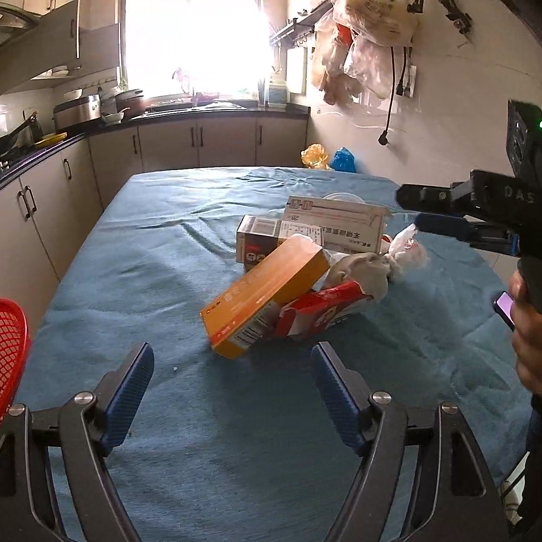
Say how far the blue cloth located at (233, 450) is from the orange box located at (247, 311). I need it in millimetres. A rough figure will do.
About 97 millimeters.
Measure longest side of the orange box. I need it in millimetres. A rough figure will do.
101 millimeters, roughly.
